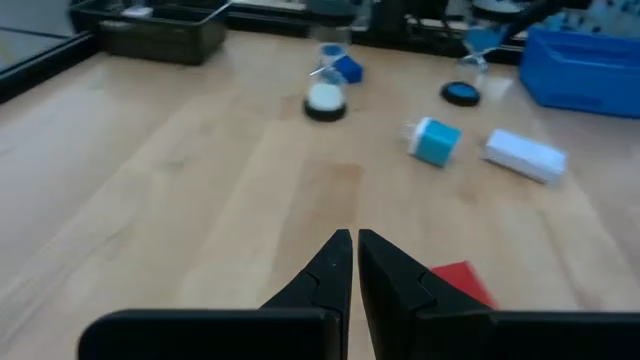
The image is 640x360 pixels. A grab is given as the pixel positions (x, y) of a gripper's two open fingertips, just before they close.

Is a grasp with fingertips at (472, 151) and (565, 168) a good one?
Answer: Yes

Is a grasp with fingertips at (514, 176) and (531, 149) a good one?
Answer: Yes

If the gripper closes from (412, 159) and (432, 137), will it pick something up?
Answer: Yes

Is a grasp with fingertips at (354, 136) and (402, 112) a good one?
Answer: No

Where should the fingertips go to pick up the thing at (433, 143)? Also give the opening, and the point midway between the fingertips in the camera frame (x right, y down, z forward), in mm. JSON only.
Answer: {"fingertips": [[388, 129], [467, 171]], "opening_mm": 80, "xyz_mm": [91, -30, 285]}

